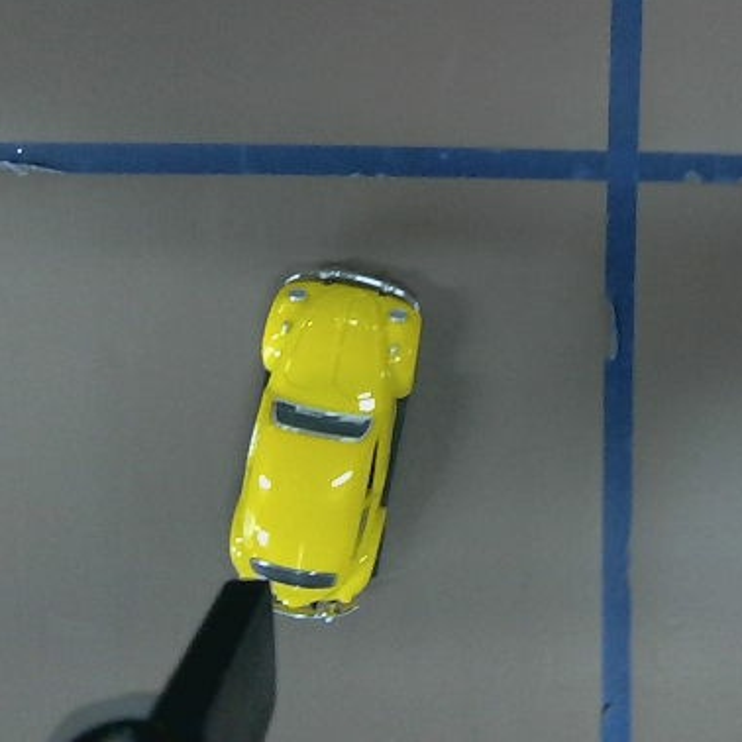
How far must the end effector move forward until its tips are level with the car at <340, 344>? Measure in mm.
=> 109 millimetres.
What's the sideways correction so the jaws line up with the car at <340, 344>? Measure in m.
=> From here, 0.052 metres left.
